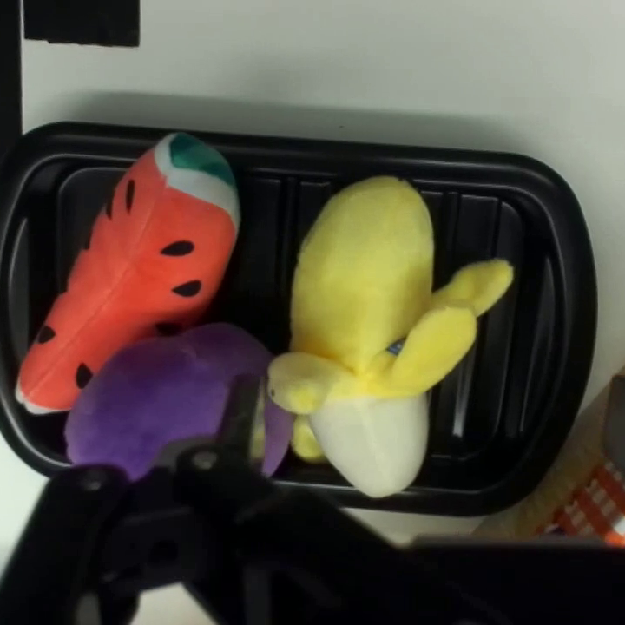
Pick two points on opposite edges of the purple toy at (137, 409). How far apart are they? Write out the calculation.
Physical span ≈ 7.9 cm
Endpoints: (67, 451), (255, 339)
Span in pixels = sqrt((255 - 67)^2 + (451 - 339)^2) = 219 px
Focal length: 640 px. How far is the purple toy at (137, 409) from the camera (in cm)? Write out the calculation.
Distance = focal length * physical span / span in pixels = 640 * 7.9 / 219 = 23.1 cm
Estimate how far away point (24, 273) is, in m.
0.273
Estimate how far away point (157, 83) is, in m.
0.278
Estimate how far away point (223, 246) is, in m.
0.232
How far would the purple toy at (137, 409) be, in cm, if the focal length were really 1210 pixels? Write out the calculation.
Distance = focal length * physical span / span in pixels = 1210 * 7.9 / 219 = 43.6 cm
